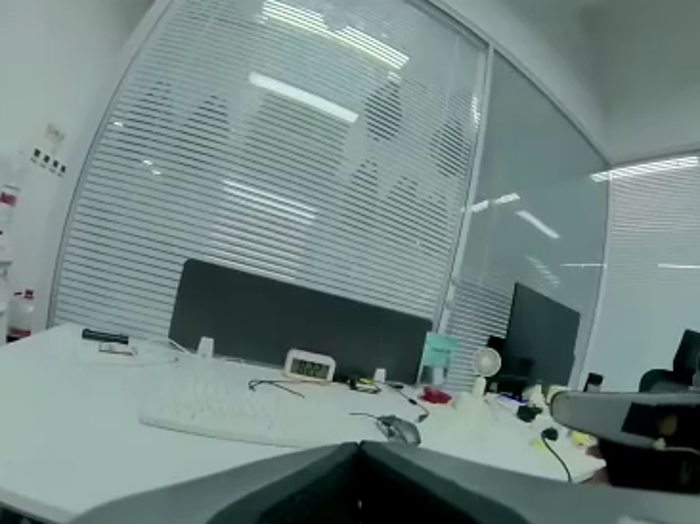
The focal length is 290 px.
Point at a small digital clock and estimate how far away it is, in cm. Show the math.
Position in the image: (301, 364)
Opposite edges: (285, 360), (333, 372)
Apparent size = √((333 − 285)² + (372 − 360)²) = 49 px
Physical size ≈ 13.8 cm
Depth = focal length × physical size ÷ apparent size = 290 × 13.8 ÷ 49 = 81.7 cm
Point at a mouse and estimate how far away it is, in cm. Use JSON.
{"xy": [394, 429], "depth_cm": 54.6}
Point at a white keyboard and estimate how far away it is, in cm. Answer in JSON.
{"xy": [207, 400], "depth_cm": 43.9}
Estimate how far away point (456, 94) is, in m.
1.058
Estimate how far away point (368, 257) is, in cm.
94.8
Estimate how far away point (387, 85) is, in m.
0.926
